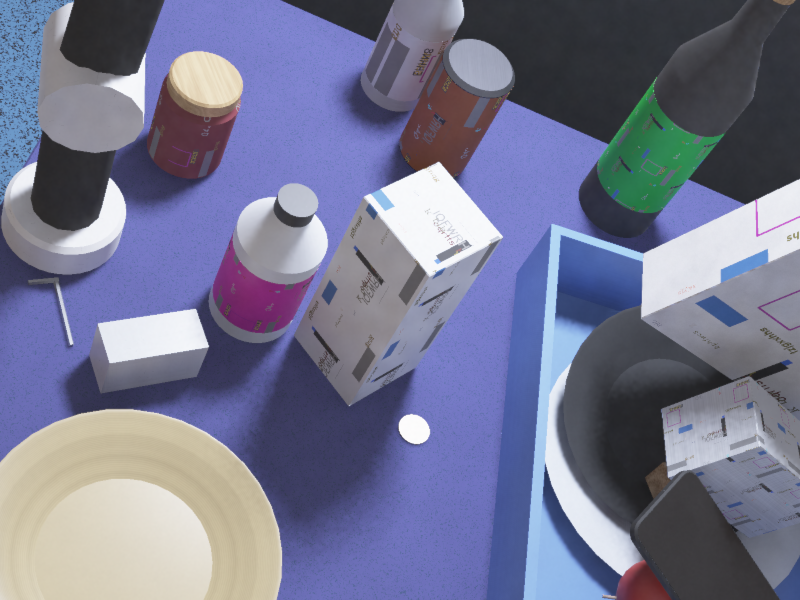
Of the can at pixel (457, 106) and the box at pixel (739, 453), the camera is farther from the can.
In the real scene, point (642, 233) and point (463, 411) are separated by 30 cm, point to point.
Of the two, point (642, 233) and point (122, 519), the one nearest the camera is point (122, 519).
